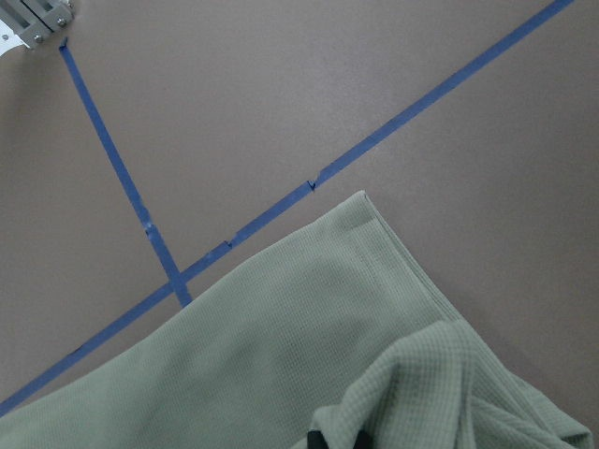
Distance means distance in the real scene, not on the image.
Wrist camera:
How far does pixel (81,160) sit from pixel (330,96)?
24.4 cm.

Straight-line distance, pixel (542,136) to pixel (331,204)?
14.9 cm.

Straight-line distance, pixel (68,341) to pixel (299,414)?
19.1 cm.

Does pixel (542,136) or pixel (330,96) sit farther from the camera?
Pixel (330,96).

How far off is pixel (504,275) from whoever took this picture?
26.0 cm.

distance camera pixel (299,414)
26.3 cm.

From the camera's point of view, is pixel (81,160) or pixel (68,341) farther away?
Pixel (81,160).

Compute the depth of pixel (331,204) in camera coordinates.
31.1 cm.

